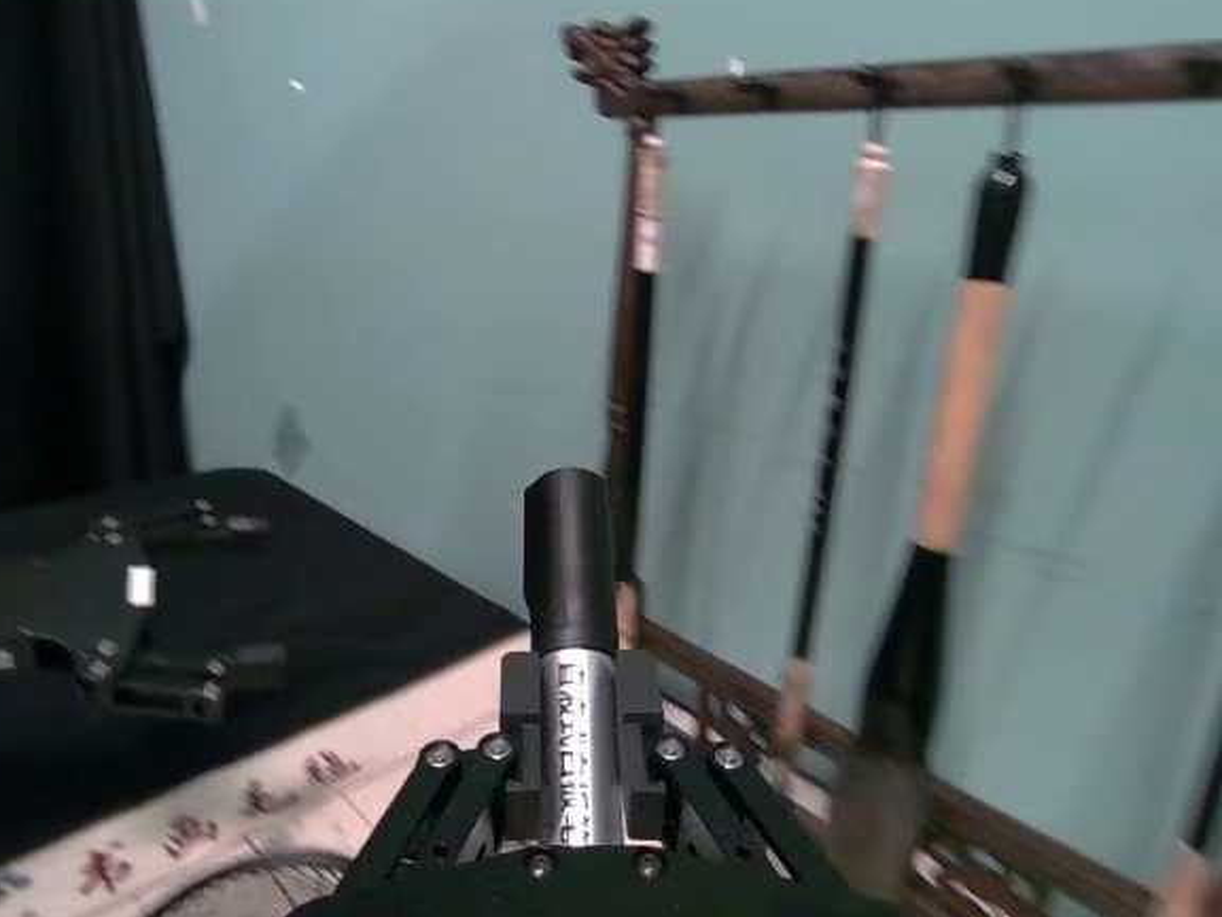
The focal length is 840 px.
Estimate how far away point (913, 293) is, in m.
0.38
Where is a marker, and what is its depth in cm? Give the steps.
Location: (569, 635)
Edge pixels: (540, 659), (614, 656)
Size in the image = sqrt((614 - 540)**2 + (659 - 656)**2) = 74 px
Physical size ~ 1.4 cm
Depth = focal length * physical size / size in the image = 840 * 1.4 / 74 = 15.9 cm
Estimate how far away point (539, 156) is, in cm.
53.1
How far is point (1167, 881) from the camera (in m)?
0.23
